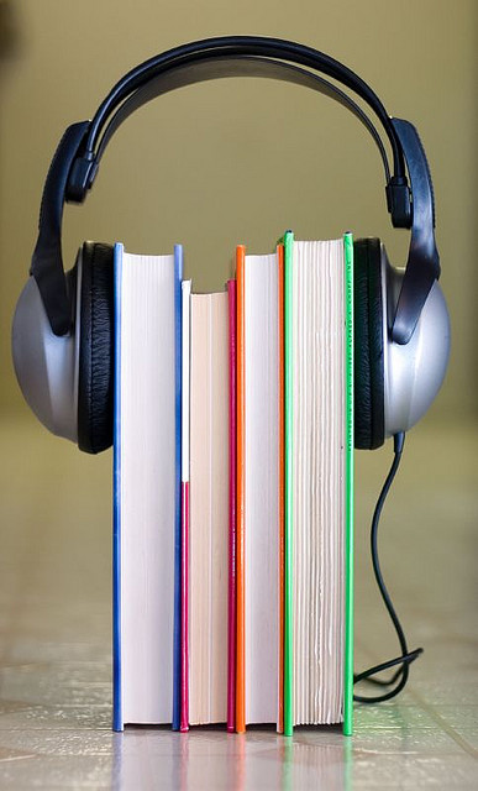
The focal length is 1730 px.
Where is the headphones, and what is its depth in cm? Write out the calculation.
Location: (87, 288)
Edge pixels: (31, 277), (431, 240)
Apparent size = √((431 − 31)² + (277 − 240)²) = 402 px
True size ≈ 17.9 cm
Depth = focal length × true size ÷ apparent size = 1730 × 17.9 ÷ 402 = 77.0 cm
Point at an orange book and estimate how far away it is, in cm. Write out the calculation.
Location: (240, 504)
Edge pixels: (240, 245), (240, 731)
Apparent size = 731 − 245 = 486 px
True size ≈ 21.7 cm
Depth = focal length × true size ÷ apparent size = 1730 × 21.7 ÷ 486 = 77.2 cm
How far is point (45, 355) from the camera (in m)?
0.762
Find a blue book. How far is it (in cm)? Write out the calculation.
Location: (146, 490)
Edge pixels: (146, 256), (146, 723)
Apparent size = 723 − 256 = 467 px
True size ≈ 21.0 cm
Depth = focal length × true size ÷ apparent size = 1730 × 21.0 ÷ 467 = 77.8 cm
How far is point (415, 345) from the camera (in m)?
0.766
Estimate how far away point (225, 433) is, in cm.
78.4
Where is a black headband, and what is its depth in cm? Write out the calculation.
Location: (198, 69)
Edge pixels: (57, 151), (424, 162)
Apparent size = √((424 − 57)² + (162 − 151)²) = 367 px
True size ≈ 16.7 cm
Depth = focal length × true size ÷ apparent size = 1730 × 16.7 ÷ 367 = 78.7 cm
